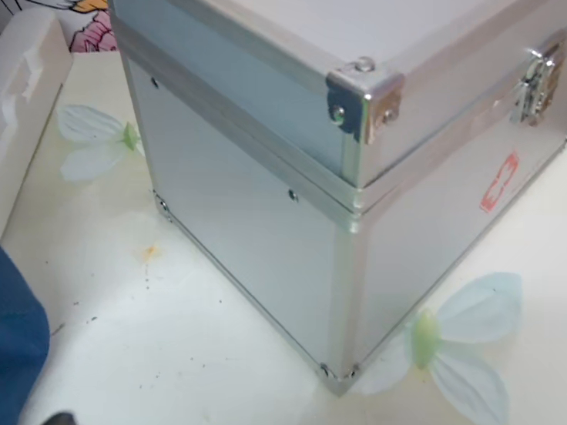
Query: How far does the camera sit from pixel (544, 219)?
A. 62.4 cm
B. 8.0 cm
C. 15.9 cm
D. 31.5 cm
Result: D.
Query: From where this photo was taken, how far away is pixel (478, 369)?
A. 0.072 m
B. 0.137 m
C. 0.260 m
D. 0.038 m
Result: C.
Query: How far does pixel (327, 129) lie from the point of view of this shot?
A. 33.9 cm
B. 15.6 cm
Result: B.
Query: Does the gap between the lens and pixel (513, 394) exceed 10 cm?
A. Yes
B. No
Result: A.
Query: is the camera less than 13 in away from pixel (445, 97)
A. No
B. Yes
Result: B.
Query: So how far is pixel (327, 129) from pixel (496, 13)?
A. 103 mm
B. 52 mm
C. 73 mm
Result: C.
